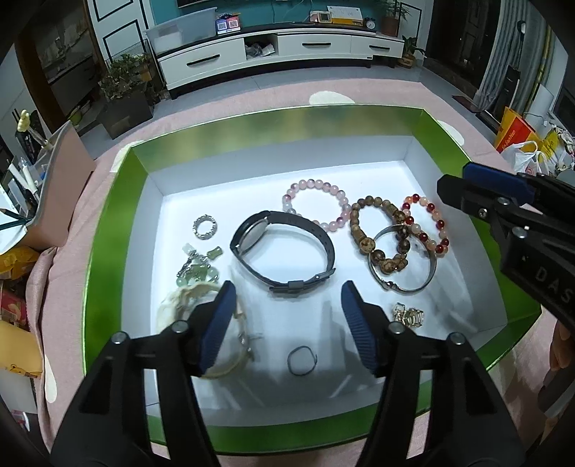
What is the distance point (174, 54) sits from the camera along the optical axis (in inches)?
38.23

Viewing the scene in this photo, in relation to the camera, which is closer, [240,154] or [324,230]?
[324,230]

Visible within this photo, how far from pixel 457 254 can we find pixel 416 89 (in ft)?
1.254

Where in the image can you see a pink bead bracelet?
(316, 205)

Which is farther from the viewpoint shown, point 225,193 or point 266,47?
point 266,47

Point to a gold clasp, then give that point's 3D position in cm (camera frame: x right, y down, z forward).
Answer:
(410, 316), at (8.5, 6.2, 12.7)

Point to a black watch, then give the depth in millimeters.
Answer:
(284,248), 172 millimeters

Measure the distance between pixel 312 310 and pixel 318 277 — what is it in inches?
1.07

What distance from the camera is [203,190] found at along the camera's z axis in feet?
0.674

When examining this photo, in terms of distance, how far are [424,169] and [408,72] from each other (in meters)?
2.251

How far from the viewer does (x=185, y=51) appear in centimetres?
98.7

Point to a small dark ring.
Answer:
(302,360)

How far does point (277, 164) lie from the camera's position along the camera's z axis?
202 millimetres

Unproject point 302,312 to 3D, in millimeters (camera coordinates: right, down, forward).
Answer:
(10, 59, 146)

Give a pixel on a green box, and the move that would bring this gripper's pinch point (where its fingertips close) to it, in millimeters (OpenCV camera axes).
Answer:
(108, 230), offset (-122, -33, -16)

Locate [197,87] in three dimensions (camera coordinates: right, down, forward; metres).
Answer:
(-0.665, -1.031, 1.291)

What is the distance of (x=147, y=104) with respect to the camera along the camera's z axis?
108.3cm

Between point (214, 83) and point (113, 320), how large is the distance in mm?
1713

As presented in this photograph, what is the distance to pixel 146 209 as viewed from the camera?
17.1 centimetres

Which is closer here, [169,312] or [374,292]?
[169,312]

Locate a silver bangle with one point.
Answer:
[406, 262]

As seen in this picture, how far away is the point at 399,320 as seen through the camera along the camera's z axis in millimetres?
130

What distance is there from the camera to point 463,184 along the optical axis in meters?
0.093
